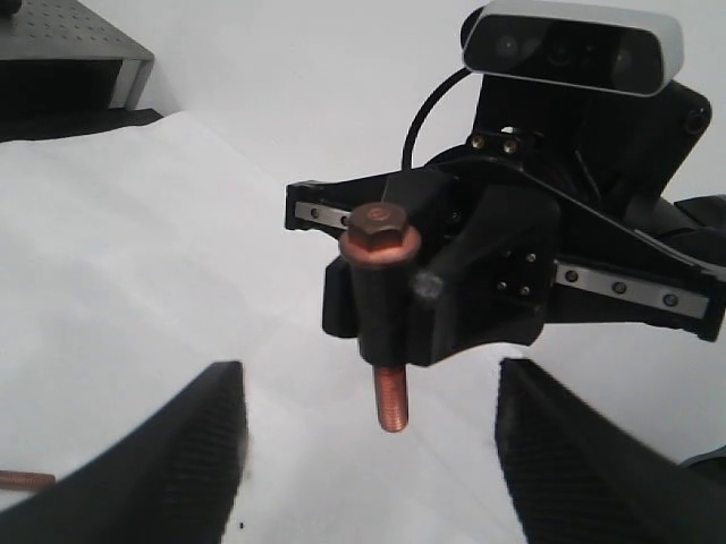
What distance is point x=483, y=388 from the camera at? (Unit: cm) Answer: 67 cm
Please report the distance between the lens and point x=292, y=118. (Unit: cm) Answer: 76 cm
Estimate the camera's range to point x=439, y=425. (Unit: cm) Answer: 56 cm
